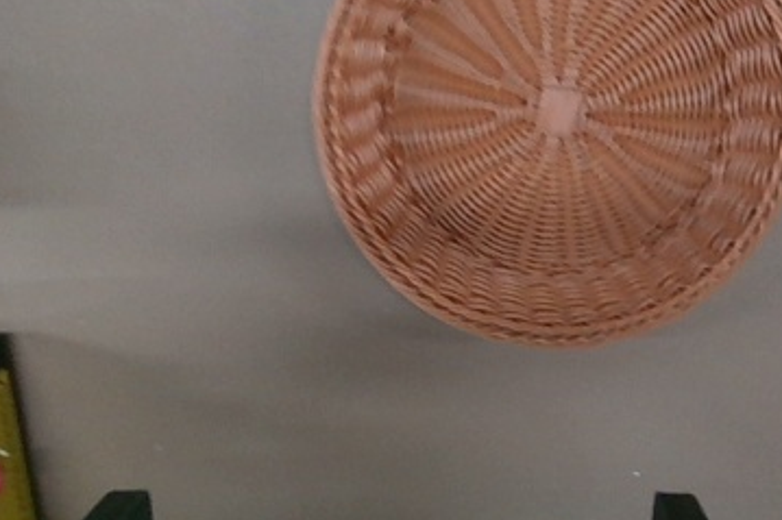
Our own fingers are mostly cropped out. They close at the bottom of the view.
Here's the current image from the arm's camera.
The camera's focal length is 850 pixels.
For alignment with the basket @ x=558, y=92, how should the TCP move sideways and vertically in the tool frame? The move is 69 millimeters to the right and 80 millimeters up.
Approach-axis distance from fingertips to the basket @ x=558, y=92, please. About 390 millimeters, forward only.
